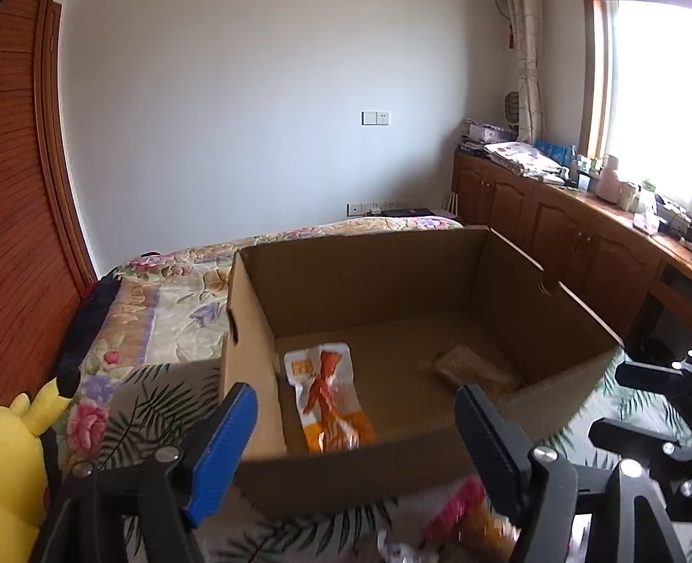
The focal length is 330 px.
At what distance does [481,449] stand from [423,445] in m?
0.090

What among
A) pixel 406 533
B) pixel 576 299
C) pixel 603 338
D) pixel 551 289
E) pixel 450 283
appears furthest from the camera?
pixel 450 283

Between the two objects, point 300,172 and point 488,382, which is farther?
point 300,172

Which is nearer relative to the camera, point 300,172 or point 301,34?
point 301,34

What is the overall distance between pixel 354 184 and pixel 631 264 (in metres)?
1.625

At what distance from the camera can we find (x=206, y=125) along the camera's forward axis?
5.124 ft

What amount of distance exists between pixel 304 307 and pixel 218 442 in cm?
29.7

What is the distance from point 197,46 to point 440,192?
184.5cm

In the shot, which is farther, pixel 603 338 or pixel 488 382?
pixel 488 382

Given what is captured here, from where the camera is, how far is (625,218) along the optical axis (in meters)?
1.009

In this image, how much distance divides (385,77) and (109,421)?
2.036 metres

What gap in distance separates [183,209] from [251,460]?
1970 mm

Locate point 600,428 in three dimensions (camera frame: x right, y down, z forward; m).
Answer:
(0.130, 0.073, 0.115)

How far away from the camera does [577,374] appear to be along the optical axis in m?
0.177

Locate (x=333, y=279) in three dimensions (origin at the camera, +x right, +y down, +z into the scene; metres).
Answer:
(-0.014, -0.002, 0.366)

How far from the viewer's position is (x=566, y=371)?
0.842 feet

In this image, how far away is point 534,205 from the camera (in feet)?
4.727

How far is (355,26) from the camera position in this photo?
57.49 inches

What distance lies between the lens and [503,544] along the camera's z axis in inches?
5.94

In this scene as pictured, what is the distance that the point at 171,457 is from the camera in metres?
0.067

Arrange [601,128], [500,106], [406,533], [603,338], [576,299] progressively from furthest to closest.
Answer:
[500,106]
[601,128]
[576,299]
[603,338]
[406,533]

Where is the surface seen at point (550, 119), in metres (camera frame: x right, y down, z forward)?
(1.246, -1.028, 1.537)

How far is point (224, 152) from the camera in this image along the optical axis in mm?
1680
